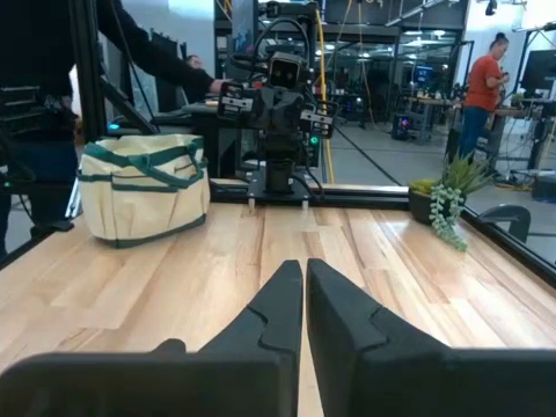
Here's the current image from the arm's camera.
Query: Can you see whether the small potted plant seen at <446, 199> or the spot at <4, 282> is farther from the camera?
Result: the small potted plant seen at <446, 199>
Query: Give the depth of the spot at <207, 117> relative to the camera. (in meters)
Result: approx. 1.20 meters
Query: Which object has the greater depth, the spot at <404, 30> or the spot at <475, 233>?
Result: the spot at <404, 30>
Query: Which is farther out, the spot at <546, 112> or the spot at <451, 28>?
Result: the spot at <451, 28>
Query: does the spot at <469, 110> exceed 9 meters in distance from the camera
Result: no
